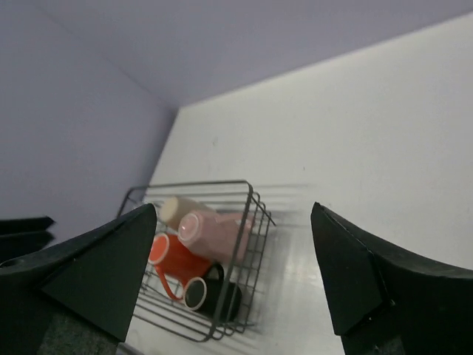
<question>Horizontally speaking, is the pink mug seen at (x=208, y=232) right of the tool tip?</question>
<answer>No.</answer>
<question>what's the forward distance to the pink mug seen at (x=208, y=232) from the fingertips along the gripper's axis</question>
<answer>0.145 m.</answer>
